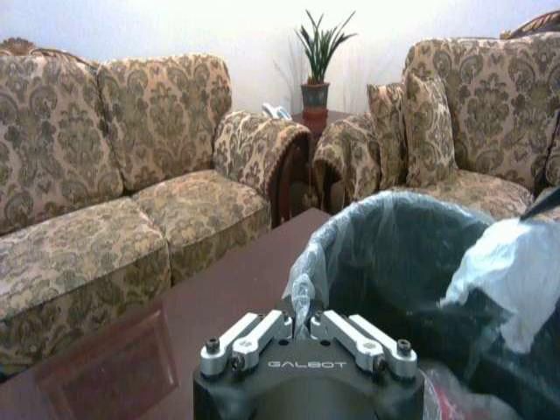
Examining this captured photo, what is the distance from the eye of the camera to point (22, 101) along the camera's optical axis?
1.288 m

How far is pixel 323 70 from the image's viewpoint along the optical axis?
2483 mm

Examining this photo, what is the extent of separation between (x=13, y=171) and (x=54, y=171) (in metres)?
0.143

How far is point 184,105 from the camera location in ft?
5.595

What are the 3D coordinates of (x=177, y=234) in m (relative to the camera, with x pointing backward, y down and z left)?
(-1.207, 0.075, 0.453)

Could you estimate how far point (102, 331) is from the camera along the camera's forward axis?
0.711m

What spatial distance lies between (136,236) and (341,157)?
3.203ft

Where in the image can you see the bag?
(303, 294)

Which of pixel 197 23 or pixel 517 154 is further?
pixel 197 23

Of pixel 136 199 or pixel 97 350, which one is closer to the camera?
pixel 97 350

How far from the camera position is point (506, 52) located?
1.432 meters

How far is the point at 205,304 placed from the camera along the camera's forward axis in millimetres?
775

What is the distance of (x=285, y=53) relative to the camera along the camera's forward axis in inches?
99.98

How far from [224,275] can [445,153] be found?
47.96 inches

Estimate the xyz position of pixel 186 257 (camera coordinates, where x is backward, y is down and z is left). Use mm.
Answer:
(-1201, 147, 410)

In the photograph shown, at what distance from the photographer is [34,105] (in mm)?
1313

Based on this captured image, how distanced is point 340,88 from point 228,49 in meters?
1.326

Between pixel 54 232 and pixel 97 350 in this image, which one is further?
pixel 54 232
